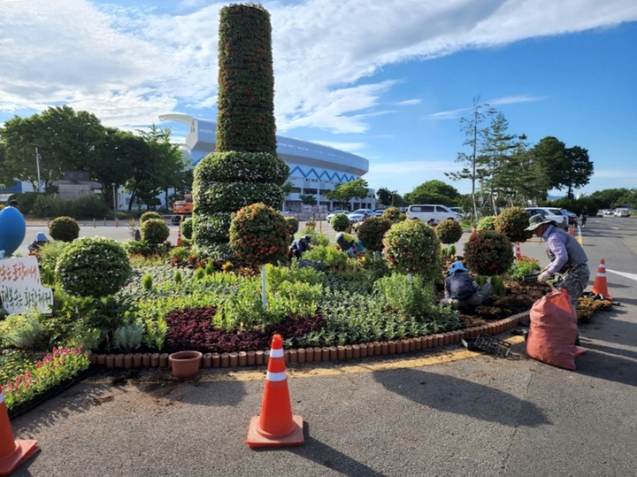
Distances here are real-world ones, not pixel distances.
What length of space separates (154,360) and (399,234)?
3496 mm

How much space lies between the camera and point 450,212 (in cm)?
3281

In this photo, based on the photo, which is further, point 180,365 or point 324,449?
point 180,365

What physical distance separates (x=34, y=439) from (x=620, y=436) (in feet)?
14.5

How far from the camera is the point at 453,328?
17.6 feet

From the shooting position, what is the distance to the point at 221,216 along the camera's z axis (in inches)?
373

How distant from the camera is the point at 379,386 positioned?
13.0ft

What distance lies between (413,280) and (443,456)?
3.21m

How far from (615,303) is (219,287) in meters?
7.01

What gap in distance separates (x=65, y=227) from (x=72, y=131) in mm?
37559

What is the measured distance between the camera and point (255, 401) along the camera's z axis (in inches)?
144

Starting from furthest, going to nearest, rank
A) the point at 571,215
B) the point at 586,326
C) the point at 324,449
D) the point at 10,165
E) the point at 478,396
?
the point at 10,165 → the point at 571,215 → the point at 586,326 → the point at 478,396 → the point at 324,449

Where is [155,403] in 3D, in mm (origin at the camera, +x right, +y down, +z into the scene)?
(-1420, 1439, 3588)

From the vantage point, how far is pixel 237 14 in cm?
947

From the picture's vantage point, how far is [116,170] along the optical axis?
44531 millimetres

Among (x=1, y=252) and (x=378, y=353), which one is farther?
(x=1, y=252)

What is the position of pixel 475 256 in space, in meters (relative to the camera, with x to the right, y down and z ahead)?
(2.55, 0.29, 6.71)

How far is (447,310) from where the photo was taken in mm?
5711

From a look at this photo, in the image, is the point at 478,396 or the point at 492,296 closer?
the point at 478,396

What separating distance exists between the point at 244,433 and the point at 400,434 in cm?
119

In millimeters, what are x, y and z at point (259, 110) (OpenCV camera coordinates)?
(-1380, -3010, 9680)

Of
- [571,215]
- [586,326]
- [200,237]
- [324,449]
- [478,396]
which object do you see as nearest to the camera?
[324,449]

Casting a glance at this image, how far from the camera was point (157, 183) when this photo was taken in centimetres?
4853
